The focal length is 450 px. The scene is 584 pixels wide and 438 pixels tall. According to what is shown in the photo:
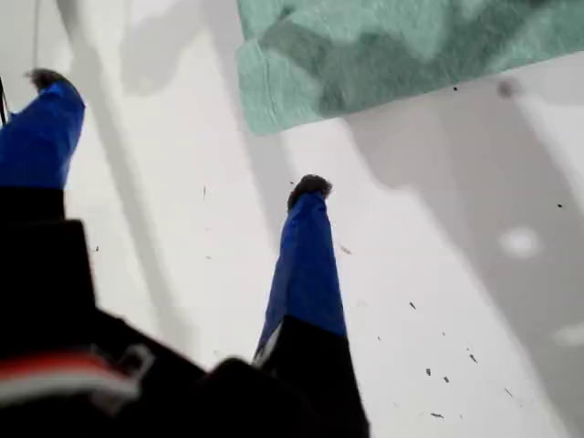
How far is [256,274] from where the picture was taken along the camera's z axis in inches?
10.87

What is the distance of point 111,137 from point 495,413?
0.943 ft

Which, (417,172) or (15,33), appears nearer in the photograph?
(417,172)

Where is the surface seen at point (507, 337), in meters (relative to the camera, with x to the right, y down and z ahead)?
(0.094, 0.051, 0.194)

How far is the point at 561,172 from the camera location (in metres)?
0.160

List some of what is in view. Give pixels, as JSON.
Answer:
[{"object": "tshirt", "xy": [410, 56]}]

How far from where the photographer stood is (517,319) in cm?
18.8

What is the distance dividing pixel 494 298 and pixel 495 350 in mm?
26

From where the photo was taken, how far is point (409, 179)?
196 millimetres

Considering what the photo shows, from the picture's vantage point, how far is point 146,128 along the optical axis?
29.2cm

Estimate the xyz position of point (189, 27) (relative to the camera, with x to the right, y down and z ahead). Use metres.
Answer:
(-0.054, -0.103, 0.241)

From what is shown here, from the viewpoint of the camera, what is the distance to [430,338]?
8.53 inches

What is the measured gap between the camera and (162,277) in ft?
1.123

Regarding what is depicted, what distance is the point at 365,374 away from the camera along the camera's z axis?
25.1 centimetres

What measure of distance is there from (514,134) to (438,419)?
0.149m

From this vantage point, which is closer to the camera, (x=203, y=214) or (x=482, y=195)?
(x=482, y=195)

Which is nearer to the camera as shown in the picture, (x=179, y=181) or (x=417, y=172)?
(x=417, y=172)

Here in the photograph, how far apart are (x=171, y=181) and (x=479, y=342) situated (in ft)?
0.672
